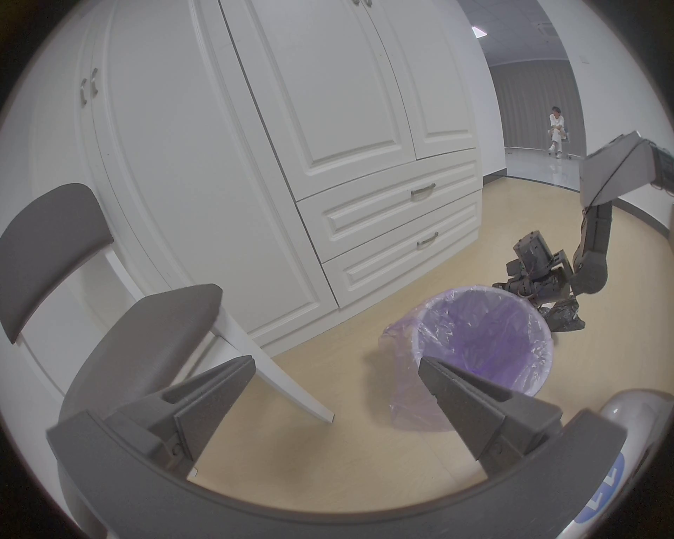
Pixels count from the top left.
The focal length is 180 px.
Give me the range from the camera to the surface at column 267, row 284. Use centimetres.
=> 48.0 centimetres
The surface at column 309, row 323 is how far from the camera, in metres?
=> 0.595 metres
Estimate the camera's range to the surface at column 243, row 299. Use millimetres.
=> 472 millimetres
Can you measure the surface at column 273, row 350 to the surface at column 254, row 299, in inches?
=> 8.9 inches
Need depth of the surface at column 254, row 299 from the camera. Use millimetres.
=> 483 millimetres
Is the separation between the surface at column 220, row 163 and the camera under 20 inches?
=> Yes
